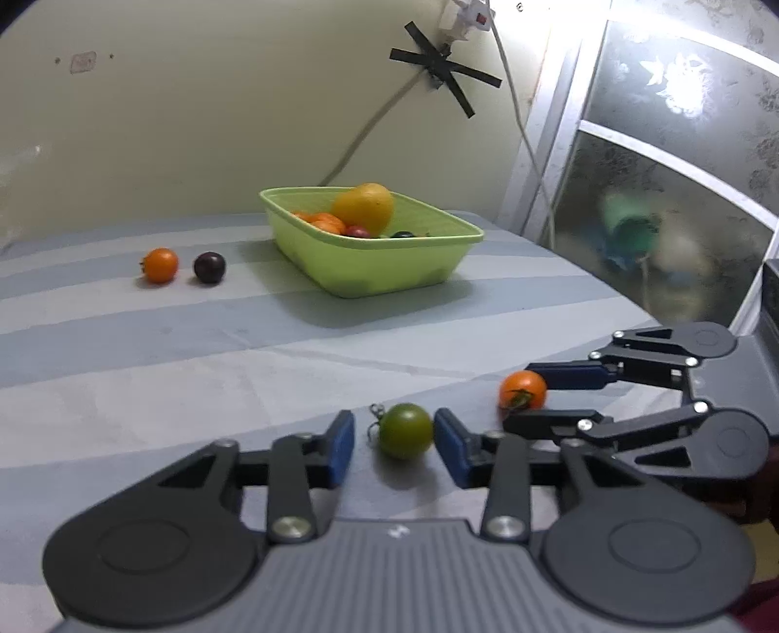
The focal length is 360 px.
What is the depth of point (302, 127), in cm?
41.6
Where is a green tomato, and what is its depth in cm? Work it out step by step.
Pixel: (407, 425)
Edge pixels: (405, 403), (405, 459)
Size in the image = 459 - 403 = 56 px
Real size ≈ 2.6 cm
Depth = focal length × real size / size in the image = 360 × 2.6 / 56 = 16.7 cm
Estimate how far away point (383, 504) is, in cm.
14.4
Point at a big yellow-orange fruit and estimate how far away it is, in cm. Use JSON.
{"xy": [366, 205], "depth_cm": 34.2}
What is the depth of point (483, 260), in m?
0.42
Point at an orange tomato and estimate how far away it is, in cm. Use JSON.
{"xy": [160, 262], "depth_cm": 23.2}
